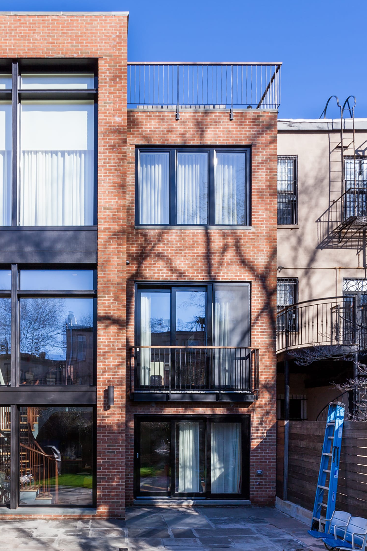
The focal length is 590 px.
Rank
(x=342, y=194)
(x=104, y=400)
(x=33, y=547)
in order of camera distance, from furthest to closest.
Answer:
(x=342, y=194) → (x=104, y=400) → (x=33, y=547)

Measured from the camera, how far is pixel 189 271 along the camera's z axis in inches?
514

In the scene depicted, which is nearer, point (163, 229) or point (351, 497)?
point (351, 497)

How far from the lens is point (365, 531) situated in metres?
8.20

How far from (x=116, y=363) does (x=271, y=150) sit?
5.88 metres

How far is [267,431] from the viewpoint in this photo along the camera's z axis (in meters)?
12.9

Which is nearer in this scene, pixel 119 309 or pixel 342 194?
pixel 119 309

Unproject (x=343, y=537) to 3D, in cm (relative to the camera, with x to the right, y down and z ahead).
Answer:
(234, 385, 873)

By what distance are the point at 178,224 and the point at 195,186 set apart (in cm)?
96

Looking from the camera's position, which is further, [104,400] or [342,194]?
[342,194]

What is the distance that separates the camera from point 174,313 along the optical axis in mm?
13044

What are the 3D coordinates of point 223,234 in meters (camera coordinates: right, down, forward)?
(0.88, -0.91, 13.15)

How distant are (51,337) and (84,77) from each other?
5.36 meters

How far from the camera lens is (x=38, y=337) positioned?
38.1 feet

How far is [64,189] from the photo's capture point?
11.9 meters

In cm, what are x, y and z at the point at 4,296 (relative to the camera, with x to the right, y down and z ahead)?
(-357, 42, 1165)

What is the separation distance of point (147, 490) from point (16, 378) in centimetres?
379

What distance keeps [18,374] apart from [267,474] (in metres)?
5.70

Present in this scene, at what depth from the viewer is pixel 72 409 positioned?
1153 centimetres

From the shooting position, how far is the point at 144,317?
42.8 ft

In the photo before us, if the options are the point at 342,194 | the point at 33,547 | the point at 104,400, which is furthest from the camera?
the point at 342,194

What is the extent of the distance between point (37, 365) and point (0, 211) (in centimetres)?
319

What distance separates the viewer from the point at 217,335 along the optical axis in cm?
1307
